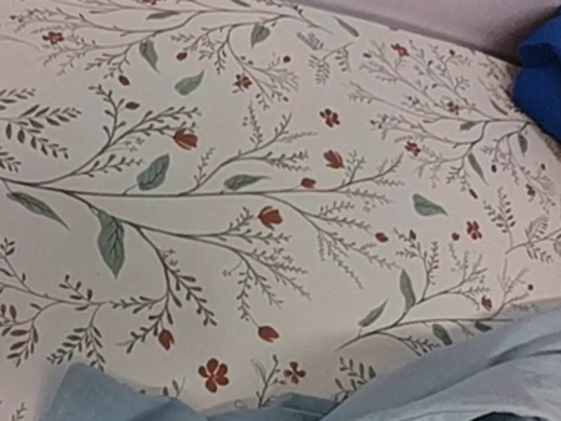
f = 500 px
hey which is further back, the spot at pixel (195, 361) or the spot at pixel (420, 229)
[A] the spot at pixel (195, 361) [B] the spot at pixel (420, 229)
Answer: B
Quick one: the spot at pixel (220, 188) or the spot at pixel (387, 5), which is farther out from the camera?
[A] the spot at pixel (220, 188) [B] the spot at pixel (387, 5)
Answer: B
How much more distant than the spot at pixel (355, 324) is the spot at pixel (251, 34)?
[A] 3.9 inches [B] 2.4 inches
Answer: A
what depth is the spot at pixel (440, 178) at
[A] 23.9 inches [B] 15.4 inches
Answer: B
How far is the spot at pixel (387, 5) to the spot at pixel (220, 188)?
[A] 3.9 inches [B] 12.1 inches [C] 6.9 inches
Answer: B
